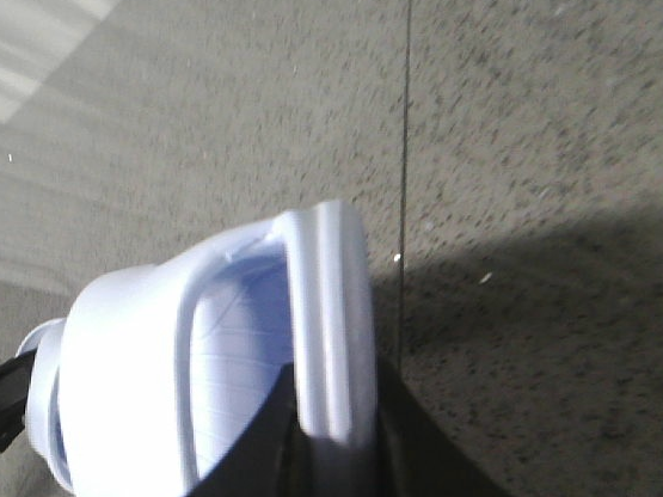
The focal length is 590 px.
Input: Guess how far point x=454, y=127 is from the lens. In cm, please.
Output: about 26.9 centimeters
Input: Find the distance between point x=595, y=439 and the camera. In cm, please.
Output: about 18.8 centimeters
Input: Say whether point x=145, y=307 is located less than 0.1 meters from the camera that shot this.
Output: no
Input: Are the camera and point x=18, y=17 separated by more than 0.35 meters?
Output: yes
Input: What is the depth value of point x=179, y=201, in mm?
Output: about 449 millimeters
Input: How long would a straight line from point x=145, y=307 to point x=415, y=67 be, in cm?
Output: about 18.8 centimeters
